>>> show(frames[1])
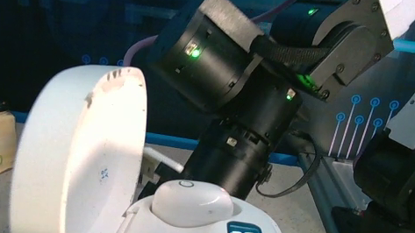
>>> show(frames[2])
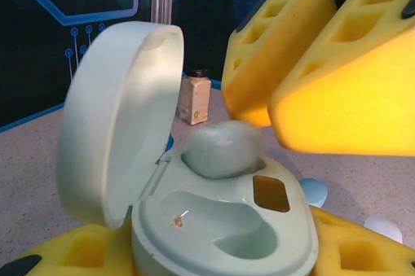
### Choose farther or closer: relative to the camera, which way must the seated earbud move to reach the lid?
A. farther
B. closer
B.

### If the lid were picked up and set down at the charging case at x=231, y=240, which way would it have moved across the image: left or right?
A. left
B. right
B.

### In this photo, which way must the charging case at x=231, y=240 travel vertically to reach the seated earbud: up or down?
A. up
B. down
A.

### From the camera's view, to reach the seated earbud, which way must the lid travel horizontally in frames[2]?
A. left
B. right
B.

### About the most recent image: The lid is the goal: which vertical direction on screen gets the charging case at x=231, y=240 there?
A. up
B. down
A.

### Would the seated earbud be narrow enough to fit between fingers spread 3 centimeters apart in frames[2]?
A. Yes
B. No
A.

